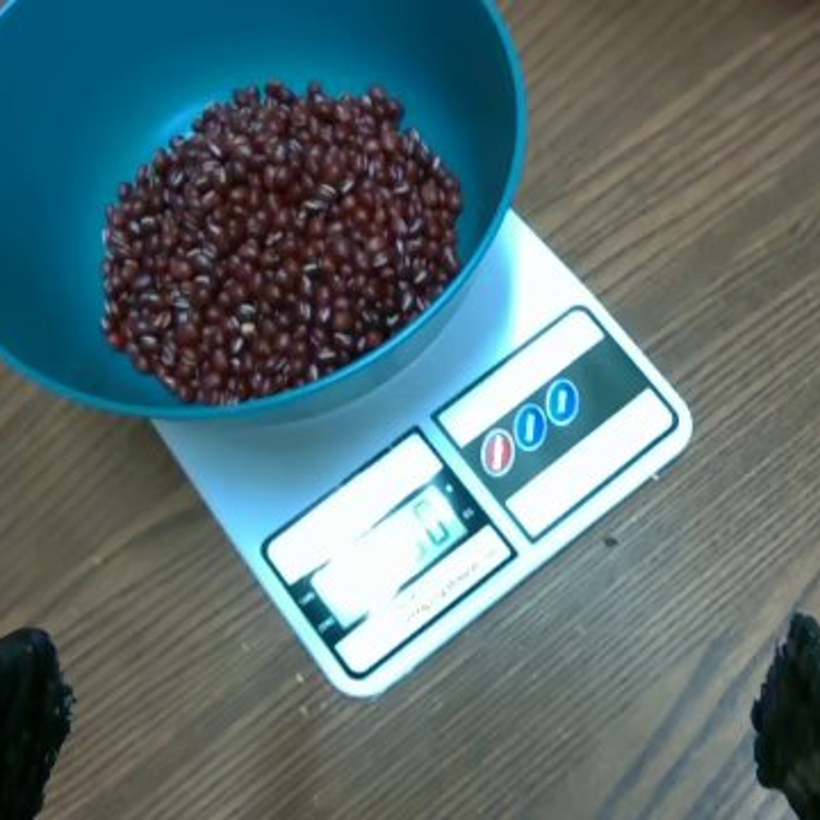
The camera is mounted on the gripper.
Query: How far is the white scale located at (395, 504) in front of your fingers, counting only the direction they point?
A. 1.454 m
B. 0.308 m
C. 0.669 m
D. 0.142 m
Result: D.
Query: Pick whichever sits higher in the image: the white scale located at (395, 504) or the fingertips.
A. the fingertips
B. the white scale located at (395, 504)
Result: B.
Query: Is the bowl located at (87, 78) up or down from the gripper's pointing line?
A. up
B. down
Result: A.
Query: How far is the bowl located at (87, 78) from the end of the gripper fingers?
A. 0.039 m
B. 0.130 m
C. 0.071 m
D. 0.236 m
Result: D.
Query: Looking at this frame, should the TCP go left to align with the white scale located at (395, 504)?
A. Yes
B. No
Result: A.
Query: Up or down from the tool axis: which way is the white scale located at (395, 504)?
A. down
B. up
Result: A.
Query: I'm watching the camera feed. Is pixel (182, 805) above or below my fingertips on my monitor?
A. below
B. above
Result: A.
